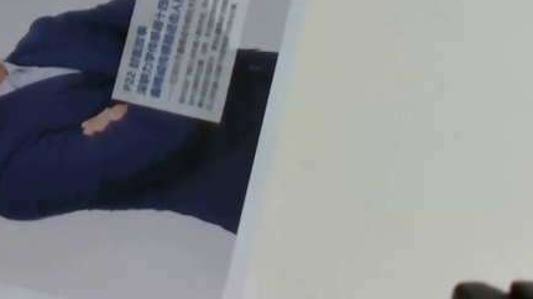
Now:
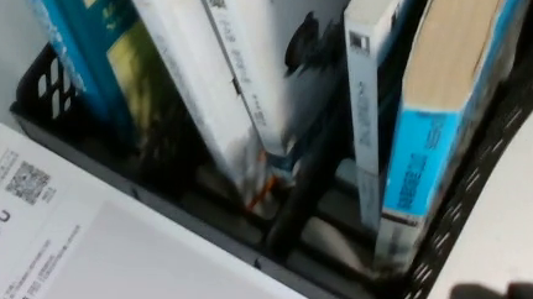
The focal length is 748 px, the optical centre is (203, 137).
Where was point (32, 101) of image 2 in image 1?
out of view
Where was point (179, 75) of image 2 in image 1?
out of view
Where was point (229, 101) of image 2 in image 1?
out of view
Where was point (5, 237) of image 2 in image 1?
out of view
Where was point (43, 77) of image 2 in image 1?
out of view
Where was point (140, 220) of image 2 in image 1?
out of view
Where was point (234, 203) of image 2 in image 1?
out of view
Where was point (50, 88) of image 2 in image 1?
out of view
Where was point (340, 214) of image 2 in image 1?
out of view
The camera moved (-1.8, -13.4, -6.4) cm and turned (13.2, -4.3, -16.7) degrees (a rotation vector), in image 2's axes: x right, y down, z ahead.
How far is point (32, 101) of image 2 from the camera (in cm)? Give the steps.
Match in image 1: out of view, so can't triangulate
Estimated depth ~ 43.6 cm
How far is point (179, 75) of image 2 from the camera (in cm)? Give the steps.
Match in image 1: out of view, so can't triangulate
Estimated depth ~ 34.6 cm
